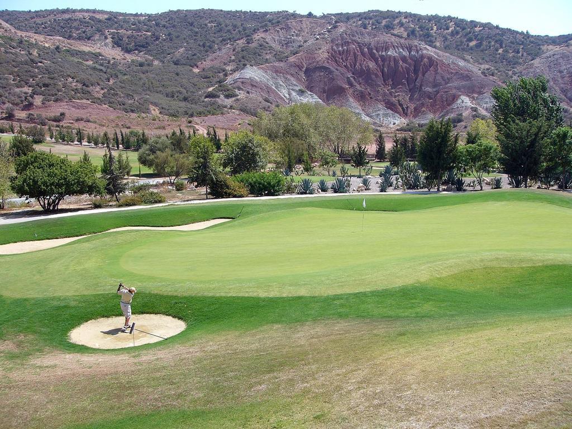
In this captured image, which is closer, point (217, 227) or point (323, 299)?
point (323, 299)

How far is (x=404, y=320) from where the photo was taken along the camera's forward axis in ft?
36.9

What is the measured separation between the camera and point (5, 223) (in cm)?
3275

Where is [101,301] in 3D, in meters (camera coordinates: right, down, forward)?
(-5.93, 2.81, 14.86)

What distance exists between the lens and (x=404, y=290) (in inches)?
542

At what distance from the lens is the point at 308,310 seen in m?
12.7

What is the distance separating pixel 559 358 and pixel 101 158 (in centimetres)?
8134

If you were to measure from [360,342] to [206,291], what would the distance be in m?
6.32

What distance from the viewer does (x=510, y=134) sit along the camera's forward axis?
167 feet

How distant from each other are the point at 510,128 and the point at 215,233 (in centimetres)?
3961

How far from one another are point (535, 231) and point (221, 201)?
83.9 ft

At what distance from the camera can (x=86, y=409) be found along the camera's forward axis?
8008 mm

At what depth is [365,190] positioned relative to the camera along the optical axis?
51.7 meters

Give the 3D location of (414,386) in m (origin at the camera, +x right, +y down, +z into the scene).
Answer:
(1.93, 2.59, 6.96)

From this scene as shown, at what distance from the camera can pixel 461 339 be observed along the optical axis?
355 inches

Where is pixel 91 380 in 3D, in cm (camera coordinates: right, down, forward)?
(-388, 332, 923)

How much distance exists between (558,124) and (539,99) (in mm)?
4817

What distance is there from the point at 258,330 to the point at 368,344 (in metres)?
3.34

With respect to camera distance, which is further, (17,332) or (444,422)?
(17,332)

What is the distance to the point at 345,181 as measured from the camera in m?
52.0

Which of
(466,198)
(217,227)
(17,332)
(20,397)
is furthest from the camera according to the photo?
(466,198)

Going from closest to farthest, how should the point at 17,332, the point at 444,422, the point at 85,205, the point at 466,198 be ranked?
1. the point at 444,422
2. the point at 17,332
3. the point at 466,198
4. the point at 85,205

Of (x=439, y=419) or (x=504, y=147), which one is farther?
(x=504, y=147)
